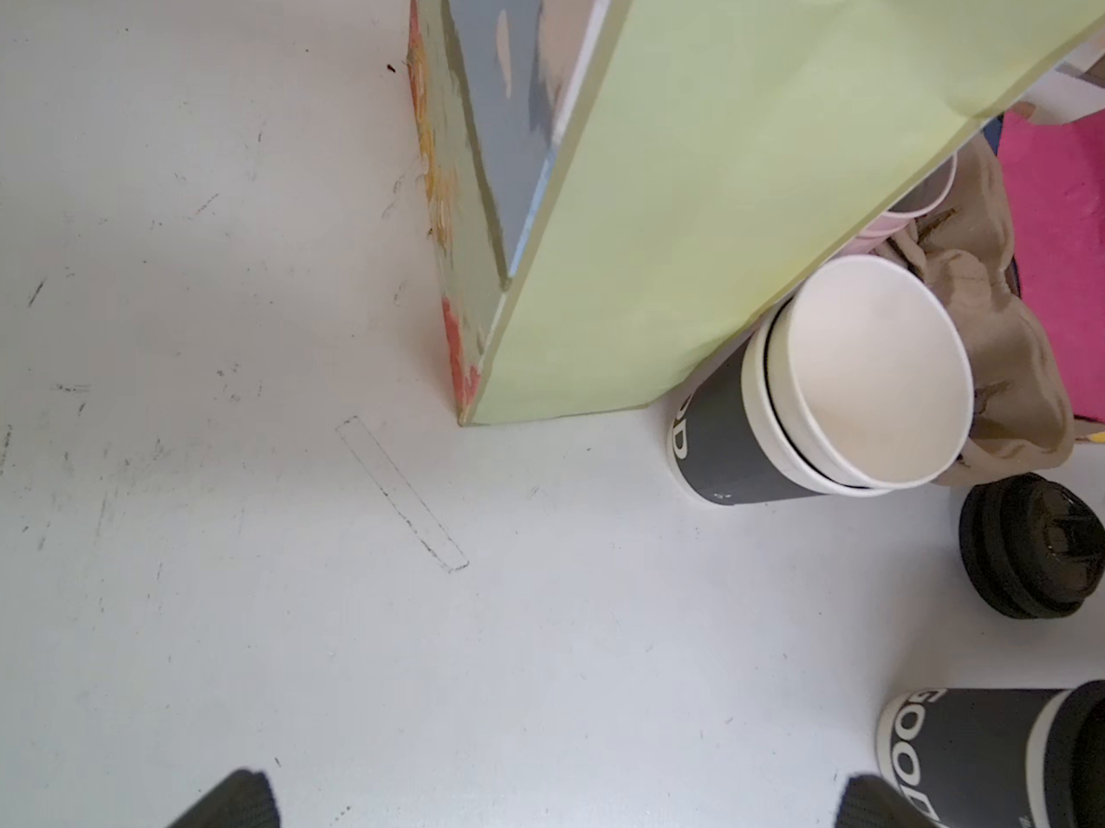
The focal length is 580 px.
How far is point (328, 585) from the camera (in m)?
0.271
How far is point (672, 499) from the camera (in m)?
0.327
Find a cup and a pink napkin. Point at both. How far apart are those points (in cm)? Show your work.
Cup: pixel (869, 365), depth ≈ 23.1 cm
Pink napkin: pixel (1089, 171), depth ≈ 39.6 cm
Gap across the image ≈ 28.5 cm
Depth gap = 39.6 - 23.1 = 16.5 cm
Straight-line distance = √(gap across the image² + depth gap²) = √(28.5² + 16.5²) = 32.9 cm
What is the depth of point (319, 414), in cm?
28.4
